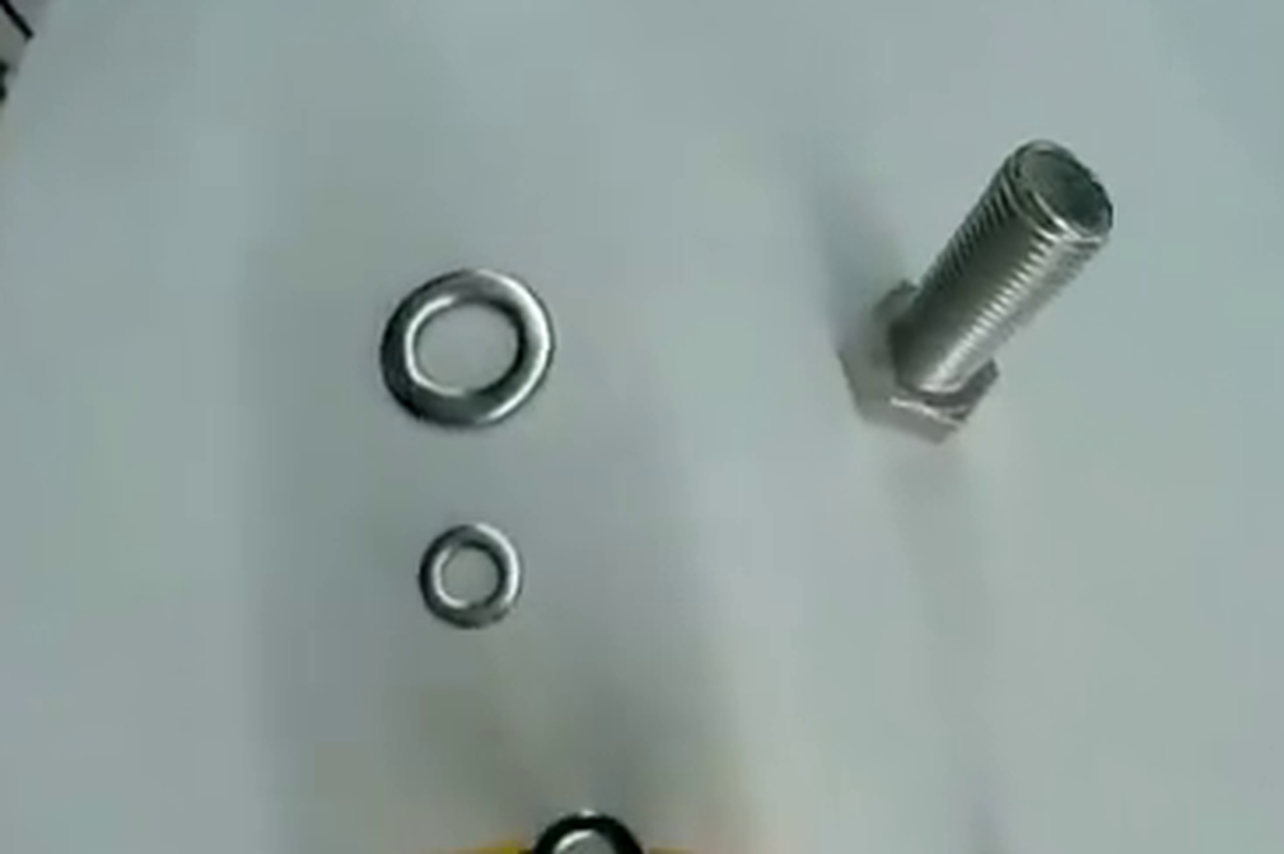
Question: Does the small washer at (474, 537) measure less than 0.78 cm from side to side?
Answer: Nope.

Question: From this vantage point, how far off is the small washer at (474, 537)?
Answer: Around 13.8 cm.

